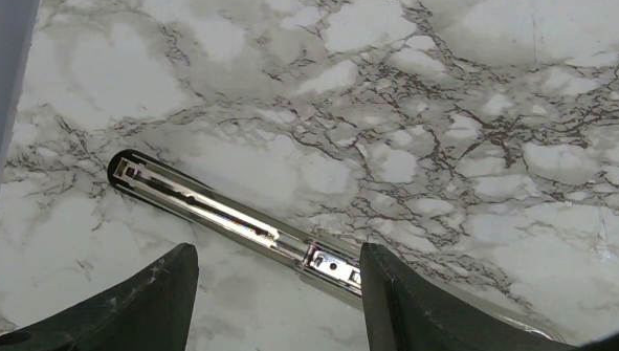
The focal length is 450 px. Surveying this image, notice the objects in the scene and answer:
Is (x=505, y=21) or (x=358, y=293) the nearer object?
(x=358, y=293)

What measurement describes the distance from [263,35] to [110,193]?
15.3cm

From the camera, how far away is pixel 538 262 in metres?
0.249

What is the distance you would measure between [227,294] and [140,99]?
0.154 meters

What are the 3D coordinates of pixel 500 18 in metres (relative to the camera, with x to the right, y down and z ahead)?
(0.117, -0.097, 0.284)

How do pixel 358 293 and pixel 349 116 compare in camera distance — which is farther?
pixel 349 116

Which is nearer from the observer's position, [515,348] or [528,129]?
[515,348]

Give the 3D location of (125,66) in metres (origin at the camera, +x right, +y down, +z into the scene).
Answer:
(-0.136, -0.080, 0.334)

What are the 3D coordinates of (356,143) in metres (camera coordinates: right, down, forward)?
(0.029, -0.020, 0.285)

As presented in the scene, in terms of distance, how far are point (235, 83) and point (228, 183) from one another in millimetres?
70

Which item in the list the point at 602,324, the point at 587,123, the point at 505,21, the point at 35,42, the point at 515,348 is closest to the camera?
the point at 515,348

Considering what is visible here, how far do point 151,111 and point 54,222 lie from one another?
0.105 m

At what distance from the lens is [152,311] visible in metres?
0.098

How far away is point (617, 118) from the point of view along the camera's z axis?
0.257 metres

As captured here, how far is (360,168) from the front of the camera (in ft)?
0.924

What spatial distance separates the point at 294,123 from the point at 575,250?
7.07 inches

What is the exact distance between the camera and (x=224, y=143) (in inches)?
11.96

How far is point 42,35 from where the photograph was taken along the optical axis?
35.7 cm

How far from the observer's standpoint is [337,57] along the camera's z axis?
30.1 centimetres

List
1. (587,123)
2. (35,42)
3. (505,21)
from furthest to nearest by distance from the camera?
(35,42) → (505,21) → (587,123)

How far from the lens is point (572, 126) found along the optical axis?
10.30 inches

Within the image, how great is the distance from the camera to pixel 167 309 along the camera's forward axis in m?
0.109

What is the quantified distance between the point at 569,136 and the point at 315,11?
0.581ft
